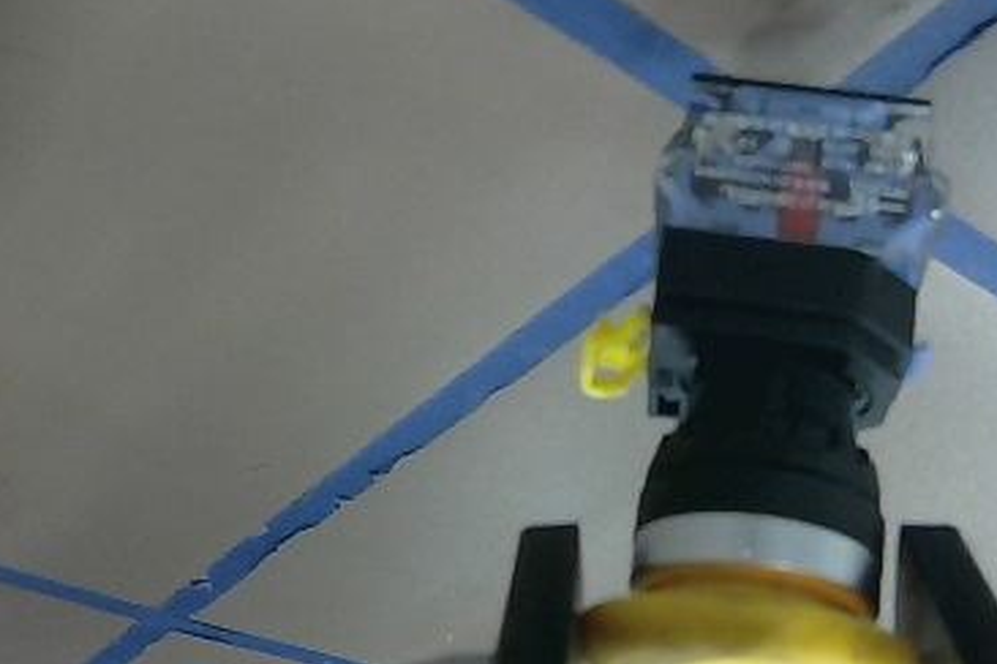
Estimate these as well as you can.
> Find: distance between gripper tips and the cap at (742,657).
Distance is 2.6 centimetres.
